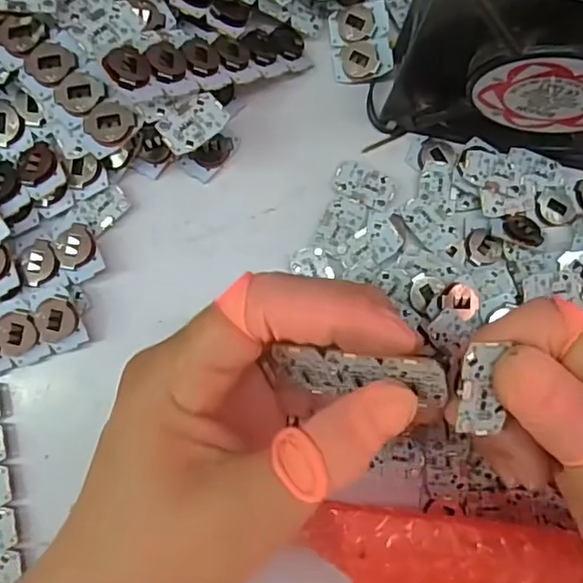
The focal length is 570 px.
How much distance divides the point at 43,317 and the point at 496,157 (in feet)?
0.731

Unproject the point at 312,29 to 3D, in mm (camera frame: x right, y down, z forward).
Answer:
(11, -131, 287)

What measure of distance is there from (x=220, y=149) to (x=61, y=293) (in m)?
0.099

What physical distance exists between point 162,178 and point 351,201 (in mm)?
92

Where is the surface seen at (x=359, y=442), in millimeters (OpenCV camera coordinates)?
(19, 43, 164)

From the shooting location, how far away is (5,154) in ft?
0.868

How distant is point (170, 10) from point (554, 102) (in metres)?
0.173

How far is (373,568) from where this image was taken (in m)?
0.198

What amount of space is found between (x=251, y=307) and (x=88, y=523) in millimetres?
84

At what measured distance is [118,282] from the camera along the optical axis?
265 millimetres

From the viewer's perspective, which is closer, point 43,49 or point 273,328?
point 273,328

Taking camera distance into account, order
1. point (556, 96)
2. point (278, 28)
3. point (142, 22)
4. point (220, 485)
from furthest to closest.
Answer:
point (278, 28) > point (142, 22) > point (556, 96) > point (220, 485)

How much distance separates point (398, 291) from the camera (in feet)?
0.864

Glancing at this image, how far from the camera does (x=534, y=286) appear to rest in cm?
26.2

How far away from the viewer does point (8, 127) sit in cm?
26.4

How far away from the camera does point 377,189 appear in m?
0.278

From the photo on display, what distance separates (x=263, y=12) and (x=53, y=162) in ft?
0.400

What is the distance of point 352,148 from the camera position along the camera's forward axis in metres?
0.286

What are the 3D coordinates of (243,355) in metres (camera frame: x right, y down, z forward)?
(-0.014, 0.019, 0.170)

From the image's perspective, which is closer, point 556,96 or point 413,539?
point 413,539

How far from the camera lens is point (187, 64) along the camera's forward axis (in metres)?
0.242

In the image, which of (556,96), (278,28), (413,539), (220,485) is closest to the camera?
(220,485)

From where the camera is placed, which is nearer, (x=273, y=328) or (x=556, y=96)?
(x=273, y=328)
